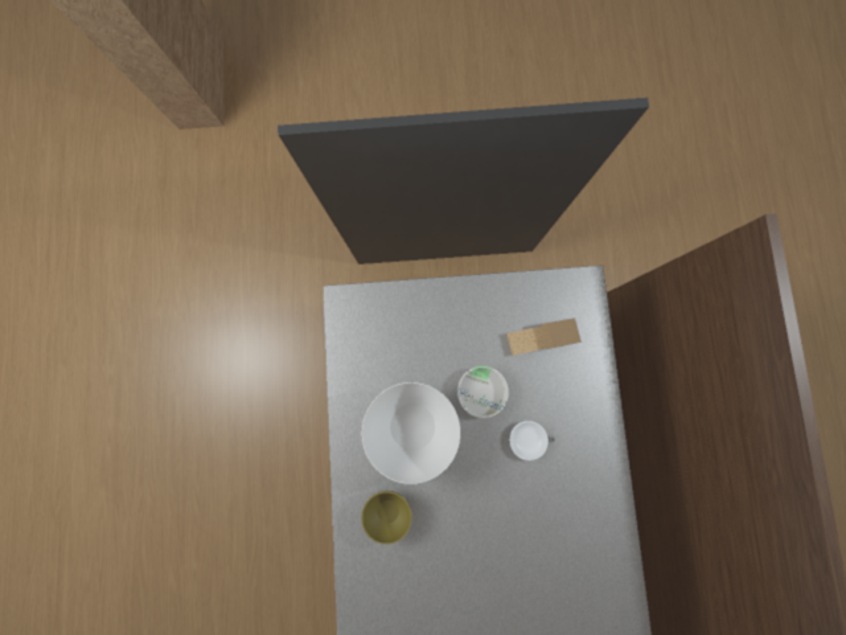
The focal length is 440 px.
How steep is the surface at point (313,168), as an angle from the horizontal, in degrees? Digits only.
90
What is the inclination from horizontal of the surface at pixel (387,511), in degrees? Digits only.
0
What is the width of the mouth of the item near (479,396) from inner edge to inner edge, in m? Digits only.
0.11
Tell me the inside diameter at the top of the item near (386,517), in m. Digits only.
0.10
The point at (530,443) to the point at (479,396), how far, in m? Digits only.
0.16
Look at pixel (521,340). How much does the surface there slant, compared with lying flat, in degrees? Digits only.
0
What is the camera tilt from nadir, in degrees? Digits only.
8
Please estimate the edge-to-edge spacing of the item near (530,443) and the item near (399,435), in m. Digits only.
0.14
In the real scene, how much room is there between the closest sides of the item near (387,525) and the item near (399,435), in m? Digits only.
0.05
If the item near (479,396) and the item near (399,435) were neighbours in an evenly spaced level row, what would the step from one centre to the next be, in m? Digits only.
0.18
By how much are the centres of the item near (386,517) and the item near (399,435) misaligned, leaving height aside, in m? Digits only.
0.19
